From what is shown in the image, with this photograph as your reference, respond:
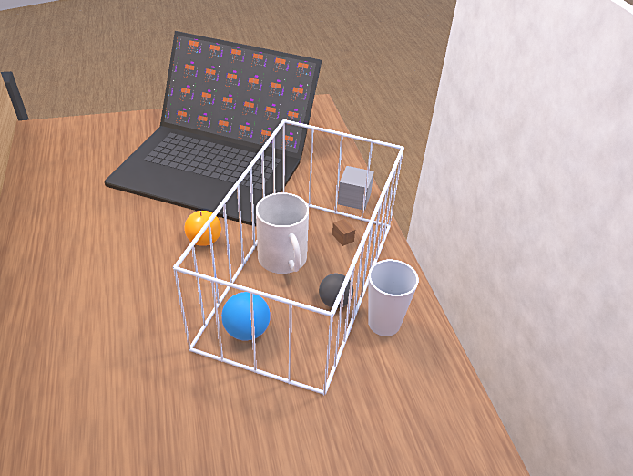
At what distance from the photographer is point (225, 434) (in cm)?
76.2

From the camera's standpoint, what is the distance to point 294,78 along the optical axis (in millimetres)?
1194

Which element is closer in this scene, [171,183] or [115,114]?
[171,183]

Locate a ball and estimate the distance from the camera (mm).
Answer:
(241, 317), 829 mm

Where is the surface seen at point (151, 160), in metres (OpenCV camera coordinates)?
(-0.342, -0.159, 1.186)

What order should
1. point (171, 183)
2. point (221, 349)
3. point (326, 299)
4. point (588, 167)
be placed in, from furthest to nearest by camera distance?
1. point (171, 183)
2. point (588, 167)
3. point (326, 299)
4. point (221, 349)

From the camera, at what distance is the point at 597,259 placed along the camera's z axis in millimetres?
1011

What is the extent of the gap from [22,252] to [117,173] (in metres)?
0.246

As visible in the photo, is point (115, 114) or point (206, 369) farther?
point (115, 114)

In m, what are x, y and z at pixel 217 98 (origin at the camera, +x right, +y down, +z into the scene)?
(-0.216, -0.301, 1.242)

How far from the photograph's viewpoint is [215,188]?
1129mm

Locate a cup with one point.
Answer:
(389,305)

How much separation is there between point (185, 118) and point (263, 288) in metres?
0.509

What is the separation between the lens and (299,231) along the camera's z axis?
0.930m

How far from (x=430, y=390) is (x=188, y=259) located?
18.40 inches

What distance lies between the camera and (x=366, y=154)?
8.506 feet

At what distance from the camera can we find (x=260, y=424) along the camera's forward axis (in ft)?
2.543

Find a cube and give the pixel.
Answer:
[354,187]

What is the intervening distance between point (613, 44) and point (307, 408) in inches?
29.21

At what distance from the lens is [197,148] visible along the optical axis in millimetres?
1225
